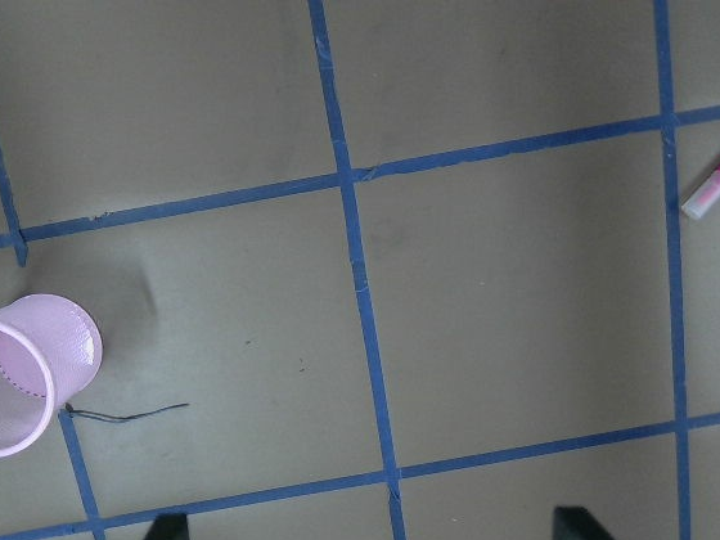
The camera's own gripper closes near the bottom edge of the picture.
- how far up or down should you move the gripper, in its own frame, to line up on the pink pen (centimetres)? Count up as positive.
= 10.4
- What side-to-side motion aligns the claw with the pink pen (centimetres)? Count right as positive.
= 26.8
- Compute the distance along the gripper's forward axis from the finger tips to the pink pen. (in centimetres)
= 29.3
